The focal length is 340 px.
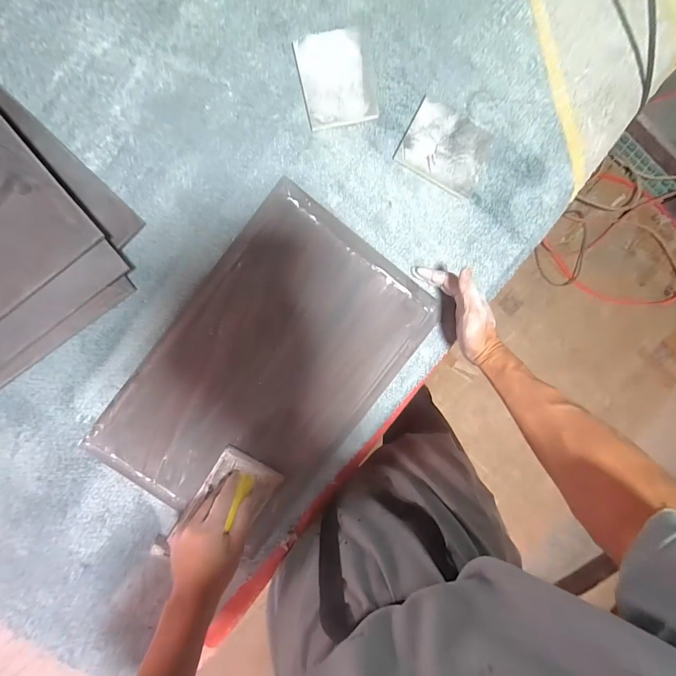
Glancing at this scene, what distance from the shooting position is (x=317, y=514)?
54.9 centimetres

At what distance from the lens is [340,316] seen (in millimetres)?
505

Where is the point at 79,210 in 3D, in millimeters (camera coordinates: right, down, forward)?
(-314, -154, 417)

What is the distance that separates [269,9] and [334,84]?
14.2 cm

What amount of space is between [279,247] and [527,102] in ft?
1.428

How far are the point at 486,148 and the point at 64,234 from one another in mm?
590

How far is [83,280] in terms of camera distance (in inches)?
17.82

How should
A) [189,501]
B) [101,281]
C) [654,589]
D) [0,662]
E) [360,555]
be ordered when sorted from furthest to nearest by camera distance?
[0,662] → [189,501] → [101,281] → [360,555] → [654,589]

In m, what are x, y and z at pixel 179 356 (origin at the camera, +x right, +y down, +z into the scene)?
(-0.229, 0.026, 0.495)

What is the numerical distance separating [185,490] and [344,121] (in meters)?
0.583

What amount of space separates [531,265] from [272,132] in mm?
1239

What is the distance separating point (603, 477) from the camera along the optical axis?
1.058 ft

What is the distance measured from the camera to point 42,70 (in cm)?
46.4

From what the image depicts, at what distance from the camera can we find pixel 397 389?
0.536 m

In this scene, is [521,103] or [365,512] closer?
[365,512]

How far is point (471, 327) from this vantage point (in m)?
0.438

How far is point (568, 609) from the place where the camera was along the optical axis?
233 millimetres

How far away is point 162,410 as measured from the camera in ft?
1.641

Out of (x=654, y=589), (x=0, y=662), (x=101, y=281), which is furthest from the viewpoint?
(x=0, y=662)

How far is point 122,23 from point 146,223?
0.266 metres

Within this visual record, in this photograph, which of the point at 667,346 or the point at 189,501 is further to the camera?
the point at 667,346

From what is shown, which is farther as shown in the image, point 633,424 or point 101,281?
point 633,424

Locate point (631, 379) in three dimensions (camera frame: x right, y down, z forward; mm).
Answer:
(1218, 173, 1430)
